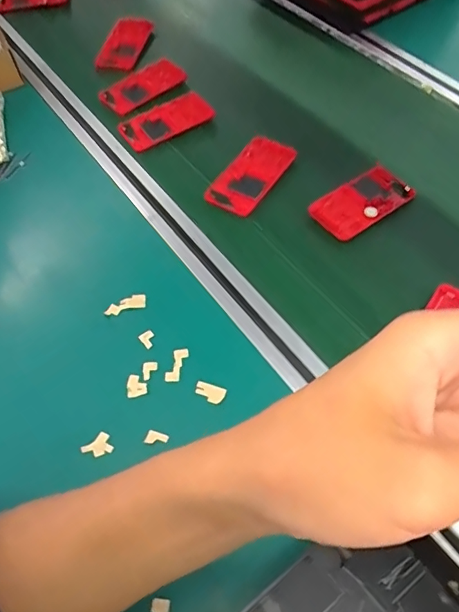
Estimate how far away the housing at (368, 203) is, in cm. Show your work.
Endpoints: (321, 226), (397, 177)
Physical size ≈ 10.3 cm
Size in pixels = √((397 - 321)² + (226 - 177)²) = 90 px
Focal length ≈ 490 px
Depth = focal length × physical size / size in pixels = 490 × 10.3 / 90 = 56.1 cm
